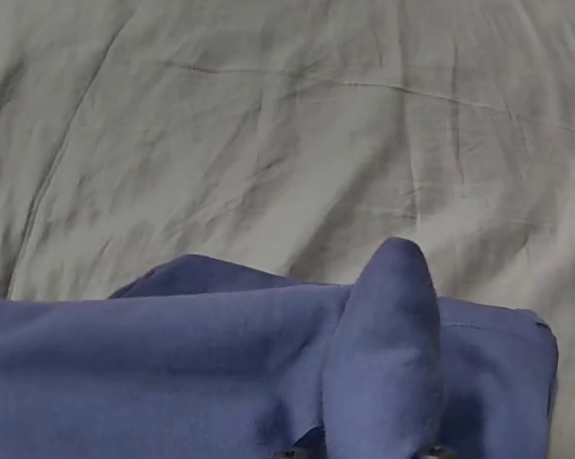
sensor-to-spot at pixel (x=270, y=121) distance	23.4cm
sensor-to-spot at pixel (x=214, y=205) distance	20.6cm
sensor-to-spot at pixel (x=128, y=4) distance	29.2cm
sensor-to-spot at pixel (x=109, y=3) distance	29.3cm
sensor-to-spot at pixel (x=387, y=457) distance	8.0cm
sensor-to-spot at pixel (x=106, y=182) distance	21.1cm
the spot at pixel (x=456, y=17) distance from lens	30.9cm
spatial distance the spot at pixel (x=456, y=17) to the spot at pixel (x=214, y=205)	27.2cm
